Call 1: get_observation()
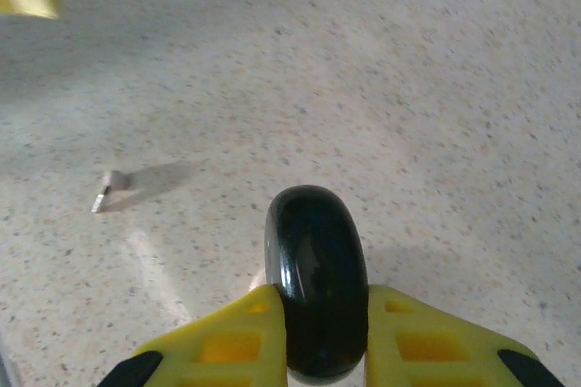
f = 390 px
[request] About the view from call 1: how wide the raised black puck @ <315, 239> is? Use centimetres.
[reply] 1.9 cm
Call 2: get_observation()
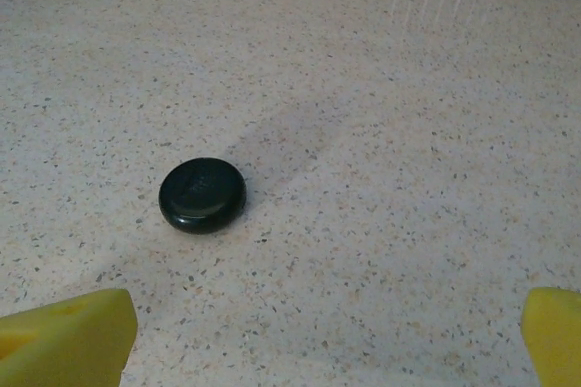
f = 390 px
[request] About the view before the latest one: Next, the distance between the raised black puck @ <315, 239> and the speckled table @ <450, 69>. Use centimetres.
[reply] 21.9 cm
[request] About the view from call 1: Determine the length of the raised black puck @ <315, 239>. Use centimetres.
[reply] 4.5 cm
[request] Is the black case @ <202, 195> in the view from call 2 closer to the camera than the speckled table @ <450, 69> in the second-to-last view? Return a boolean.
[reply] True
